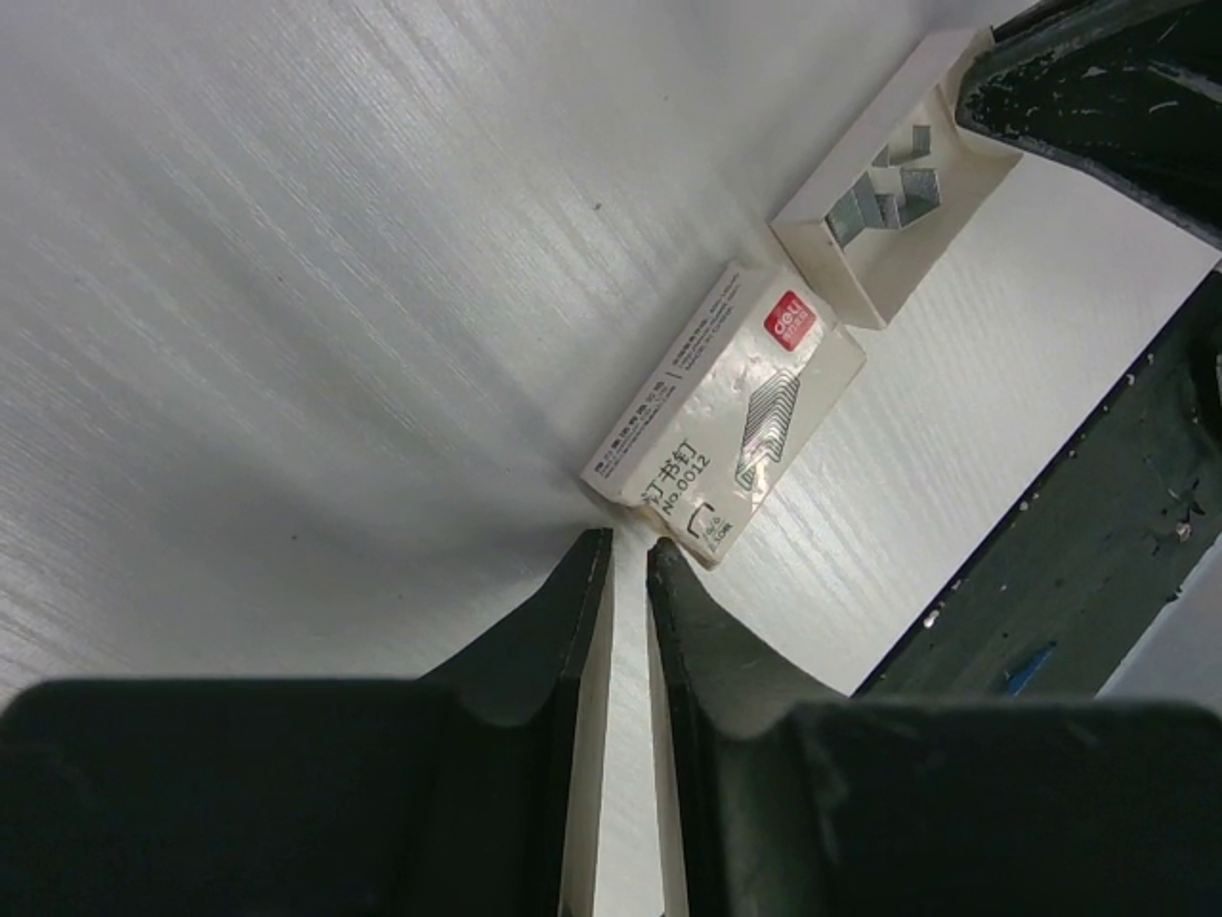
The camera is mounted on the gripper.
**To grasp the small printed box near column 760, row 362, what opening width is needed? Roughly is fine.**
Looks like 3 cm.

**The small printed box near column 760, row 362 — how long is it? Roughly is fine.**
It's 5 cm long.

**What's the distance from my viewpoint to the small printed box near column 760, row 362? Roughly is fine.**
14 cm from the camera.

